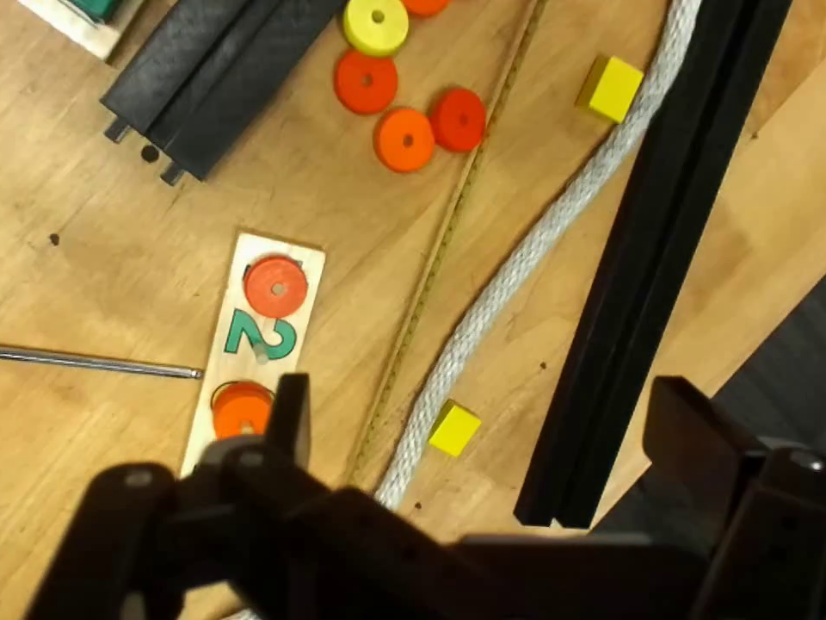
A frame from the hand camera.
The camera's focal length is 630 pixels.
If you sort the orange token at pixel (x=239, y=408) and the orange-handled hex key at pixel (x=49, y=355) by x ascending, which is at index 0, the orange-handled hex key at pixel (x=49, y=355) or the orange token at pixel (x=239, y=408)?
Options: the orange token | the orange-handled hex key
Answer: the orange-handled hex key
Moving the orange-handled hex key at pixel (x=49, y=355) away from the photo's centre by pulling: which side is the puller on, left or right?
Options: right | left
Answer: left
